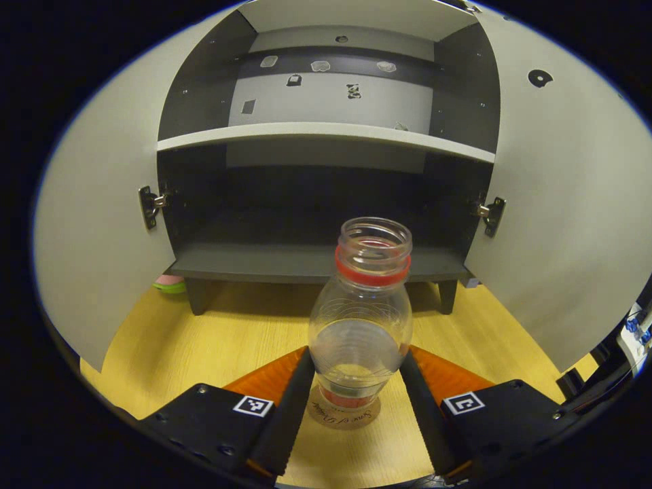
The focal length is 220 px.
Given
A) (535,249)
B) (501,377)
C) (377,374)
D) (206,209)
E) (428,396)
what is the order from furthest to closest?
(206,209) → (501,377) → (535,249) → (377,374) → (428,396)

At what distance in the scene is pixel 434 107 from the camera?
1.260 ft

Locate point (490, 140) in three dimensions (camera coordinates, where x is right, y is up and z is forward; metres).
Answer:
(0.241, 0.186, 0.224)

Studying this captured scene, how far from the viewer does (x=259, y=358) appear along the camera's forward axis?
0.902 feet

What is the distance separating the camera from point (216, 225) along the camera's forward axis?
39.3cm

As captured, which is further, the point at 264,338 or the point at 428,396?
the point at 264,338

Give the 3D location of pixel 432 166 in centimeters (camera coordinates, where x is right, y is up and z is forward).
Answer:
(23.3, 20.1, 41.5)

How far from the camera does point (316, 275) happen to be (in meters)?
0.289

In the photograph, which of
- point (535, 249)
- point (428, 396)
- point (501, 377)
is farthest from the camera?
point (501, 377)

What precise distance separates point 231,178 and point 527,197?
1.885 feet

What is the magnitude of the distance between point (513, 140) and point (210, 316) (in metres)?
0.565

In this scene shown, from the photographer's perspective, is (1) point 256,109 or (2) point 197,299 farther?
(1) point 256,109

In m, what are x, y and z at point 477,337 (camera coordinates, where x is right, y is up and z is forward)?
(0.275, -0.202, 0.298)

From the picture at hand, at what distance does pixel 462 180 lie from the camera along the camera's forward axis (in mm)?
306

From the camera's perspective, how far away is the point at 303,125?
0.664ft

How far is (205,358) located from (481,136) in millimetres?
595

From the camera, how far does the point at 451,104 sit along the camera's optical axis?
308mm

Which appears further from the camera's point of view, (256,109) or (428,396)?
(256,109)

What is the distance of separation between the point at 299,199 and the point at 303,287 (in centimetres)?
23.9

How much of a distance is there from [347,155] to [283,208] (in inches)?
8.00

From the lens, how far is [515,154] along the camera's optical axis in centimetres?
16.9

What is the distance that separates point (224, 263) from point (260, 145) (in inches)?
13.05

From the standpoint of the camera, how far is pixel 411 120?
422 mm
